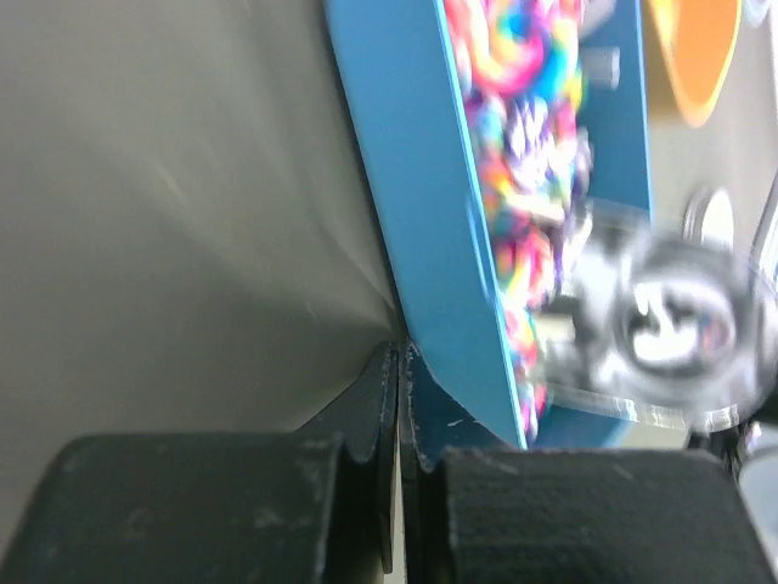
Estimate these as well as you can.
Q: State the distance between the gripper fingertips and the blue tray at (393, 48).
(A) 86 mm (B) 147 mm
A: A
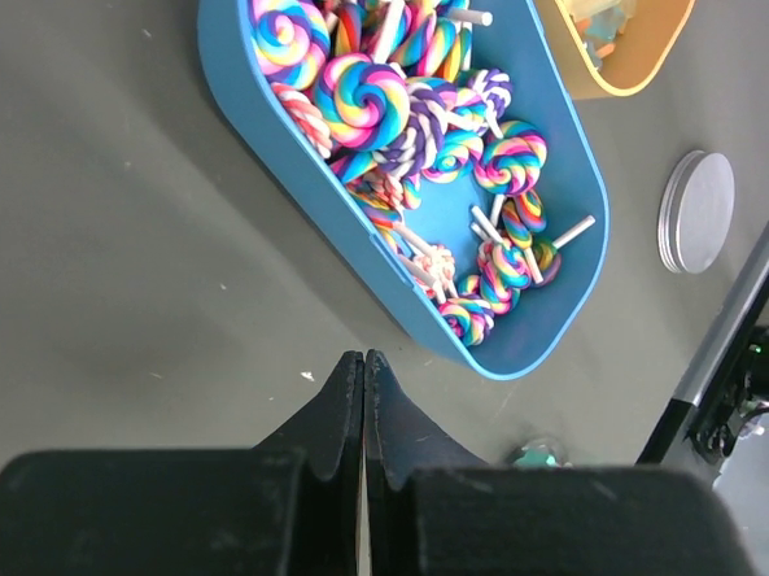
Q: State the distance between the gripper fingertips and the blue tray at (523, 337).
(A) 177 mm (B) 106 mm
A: B
